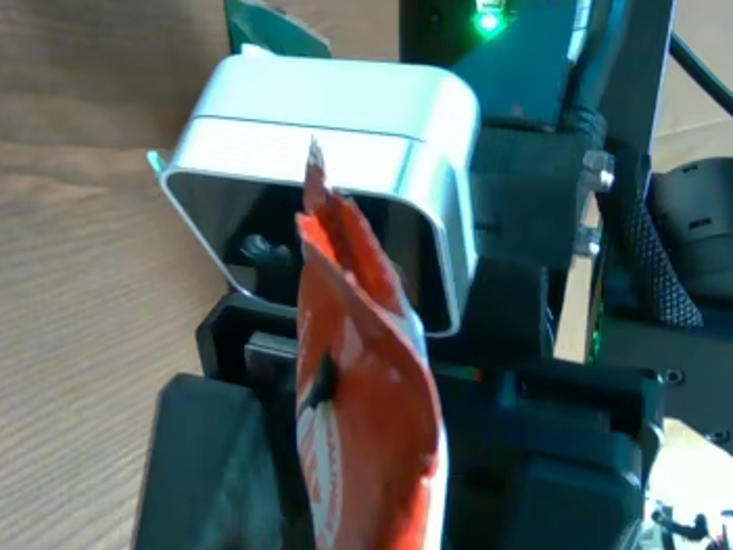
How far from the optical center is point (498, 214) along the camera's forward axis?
10.9cm

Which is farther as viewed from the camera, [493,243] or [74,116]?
[74,116]

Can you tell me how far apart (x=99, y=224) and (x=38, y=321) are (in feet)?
0.208

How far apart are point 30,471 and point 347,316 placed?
0.275 metres

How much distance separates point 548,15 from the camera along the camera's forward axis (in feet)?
0.467

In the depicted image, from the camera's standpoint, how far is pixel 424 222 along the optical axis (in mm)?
88

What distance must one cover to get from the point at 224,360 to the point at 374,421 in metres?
0.092

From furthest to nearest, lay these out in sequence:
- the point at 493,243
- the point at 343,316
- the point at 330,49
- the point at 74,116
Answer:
the point at 330,49 → the point at 74,116 → the point at 493,243 → the point at 343,316

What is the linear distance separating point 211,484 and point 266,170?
0.212 ft

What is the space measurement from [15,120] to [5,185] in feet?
0.108

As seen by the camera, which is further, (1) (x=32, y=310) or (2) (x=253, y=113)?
(1) (x=32, y=310)

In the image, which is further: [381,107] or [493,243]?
[493,243]

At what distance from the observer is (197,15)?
0.453 meters

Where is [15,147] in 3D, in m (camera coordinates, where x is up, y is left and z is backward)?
(0.059, 0.162, -0.311)

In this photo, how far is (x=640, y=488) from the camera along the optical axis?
0.113 metres

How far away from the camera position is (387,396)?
0.065 meters

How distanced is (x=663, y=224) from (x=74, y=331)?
0.264 m

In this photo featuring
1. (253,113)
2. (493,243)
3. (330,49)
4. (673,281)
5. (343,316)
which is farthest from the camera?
(330,49)

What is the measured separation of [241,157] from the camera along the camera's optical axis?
91 mm

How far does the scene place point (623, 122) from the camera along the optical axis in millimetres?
165

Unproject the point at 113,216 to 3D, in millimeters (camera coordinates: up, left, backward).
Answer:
(31, 134, -357)

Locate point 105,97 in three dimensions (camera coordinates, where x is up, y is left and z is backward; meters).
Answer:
(0.096, 0.141, -0.367)

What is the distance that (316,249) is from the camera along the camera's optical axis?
0.254 ft
